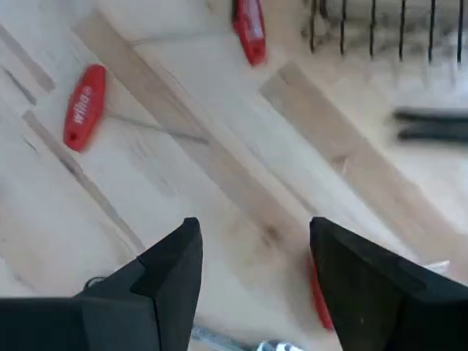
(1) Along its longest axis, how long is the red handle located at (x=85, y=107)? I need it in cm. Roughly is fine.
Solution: 8 centimeters.
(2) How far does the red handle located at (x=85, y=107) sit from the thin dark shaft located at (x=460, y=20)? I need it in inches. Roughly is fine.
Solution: 14 inches.
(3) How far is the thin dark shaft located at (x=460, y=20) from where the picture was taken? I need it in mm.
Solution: 300 millimeters.
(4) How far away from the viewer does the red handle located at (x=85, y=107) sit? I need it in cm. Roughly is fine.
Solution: 27 centimeters.
